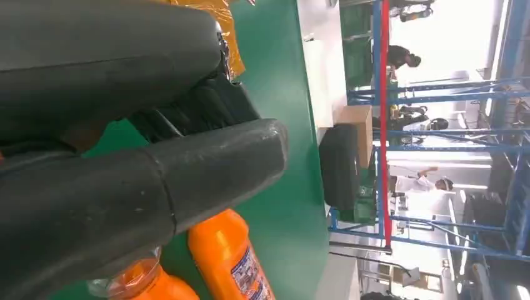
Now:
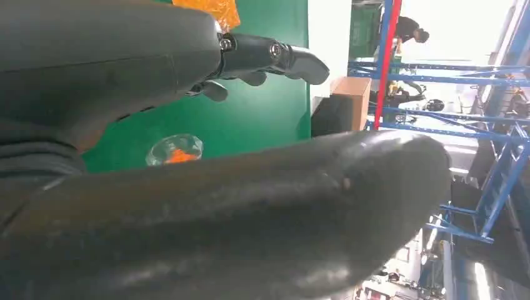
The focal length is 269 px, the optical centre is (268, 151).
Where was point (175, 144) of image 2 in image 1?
hidden
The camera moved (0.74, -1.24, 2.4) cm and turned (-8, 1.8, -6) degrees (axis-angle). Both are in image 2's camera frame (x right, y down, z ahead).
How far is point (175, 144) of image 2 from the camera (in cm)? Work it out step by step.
Match in image 1: hidden, so can't triangulate
Depth: about 29.0 cm
